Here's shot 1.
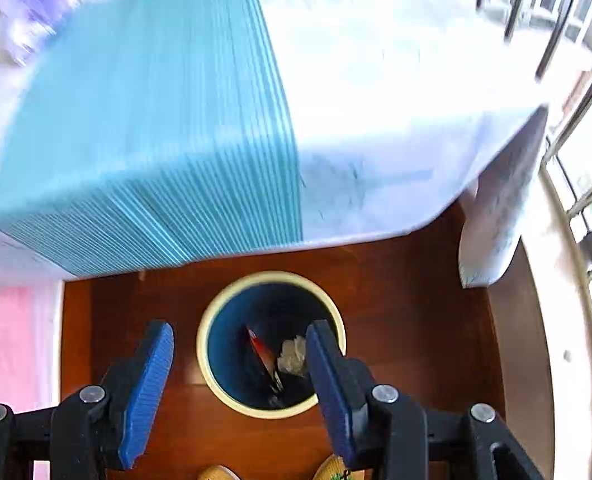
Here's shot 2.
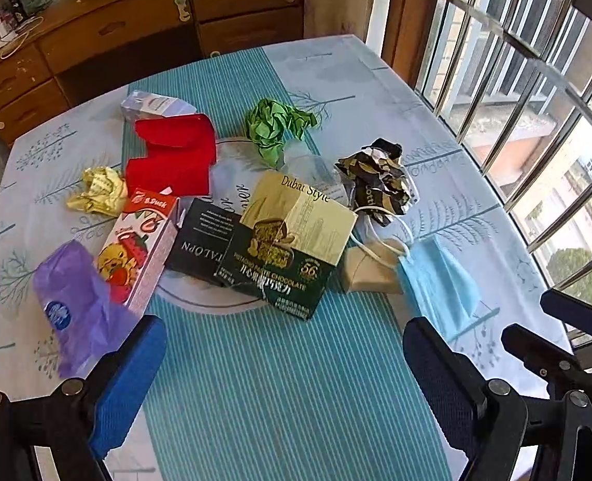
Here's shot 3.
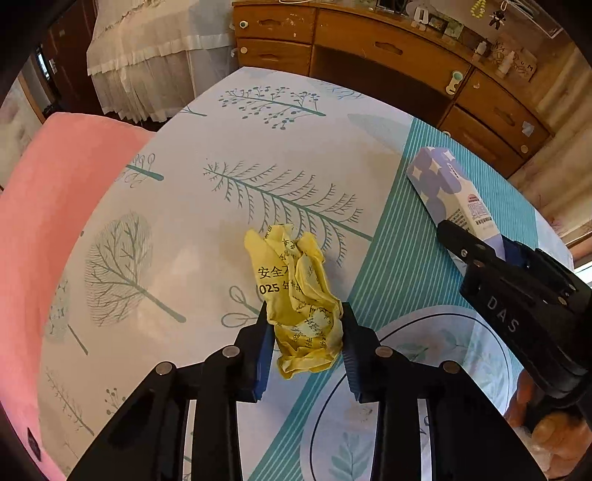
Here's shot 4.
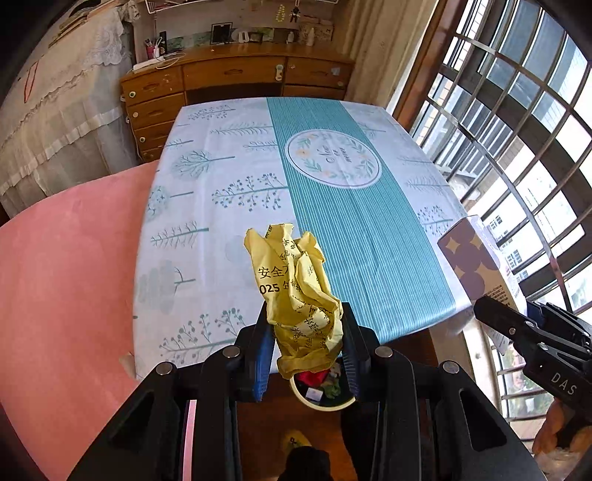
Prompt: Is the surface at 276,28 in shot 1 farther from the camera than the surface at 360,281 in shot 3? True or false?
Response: True.

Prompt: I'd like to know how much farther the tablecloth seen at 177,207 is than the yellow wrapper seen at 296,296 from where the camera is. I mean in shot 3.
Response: 2.5 inches.

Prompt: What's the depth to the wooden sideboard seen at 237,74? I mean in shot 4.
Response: 32.3 inches.

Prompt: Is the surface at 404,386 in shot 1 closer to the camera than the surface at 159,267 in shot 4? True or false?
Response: False.

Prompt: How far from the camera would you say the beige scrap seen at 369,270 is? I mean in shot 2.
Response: 11.0 inches.

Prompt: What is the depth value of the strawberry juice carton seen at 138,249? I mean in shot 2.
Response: 10.7 inches.

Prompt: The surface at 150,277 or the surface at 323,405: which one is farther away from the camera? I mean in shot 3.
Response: The surface at 150,277.

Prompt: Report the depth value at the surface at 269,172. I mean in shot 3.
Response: 6.8 inches.

